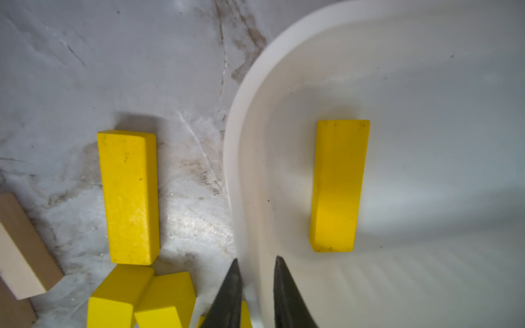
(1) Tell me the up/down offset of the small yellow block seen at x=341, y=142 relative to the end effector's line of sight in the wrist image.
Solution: In the gripper frame, the vertical correction needed to align with the small yellow block seen at x=341, y=142 is 0.047 meters up.
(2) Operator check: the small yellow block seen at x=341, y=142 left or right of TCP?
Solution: From the hand's current position, the small yellow block seen at x=341, y=142 is to the right.
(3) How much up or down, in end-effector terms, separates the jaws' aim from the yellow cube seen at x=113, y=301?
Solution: In the gripper's frame, the yellow cube seen at x=113, y=301 sits relative to its pointing line, up or down, at 0.046 meters down.
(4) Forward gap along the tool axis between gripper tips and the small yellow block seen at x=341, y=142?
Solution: Depth-wise, along the approach, the small yellow block seen at x=341, y=142 lies in front of the fingers by 0.047 meters.
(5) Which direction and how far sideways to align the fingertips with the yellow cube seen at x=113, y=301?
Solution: Seen from the wrist camera, the yellow cube seen at x=113, y=301 is offset from the fingertips by 0.099 meters left.
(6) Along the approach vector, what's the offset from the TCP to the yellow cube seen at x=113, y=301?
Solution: The forward offset of the yellow cube seen at x=113, y=301 from the gripper's fingertips along the gripper's pointing direction is 0.009 meters.
